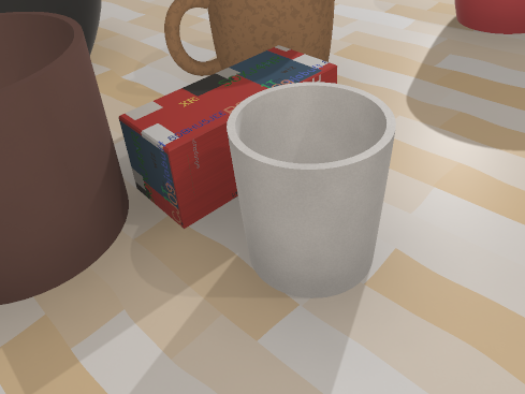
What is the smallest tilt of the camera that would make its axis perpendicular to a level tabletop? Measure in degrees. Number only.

50

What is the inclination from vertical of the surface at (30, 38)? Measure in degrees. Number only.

0

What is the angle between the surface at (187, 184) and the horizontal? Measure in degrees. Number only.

90

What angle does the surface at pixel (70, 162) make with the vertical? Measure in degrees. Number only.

0

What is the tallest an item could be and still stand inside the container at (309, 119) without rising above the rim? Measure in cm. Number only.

6.4

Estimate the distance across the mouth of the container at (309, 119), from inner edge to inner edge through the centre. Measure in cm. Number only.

5.5

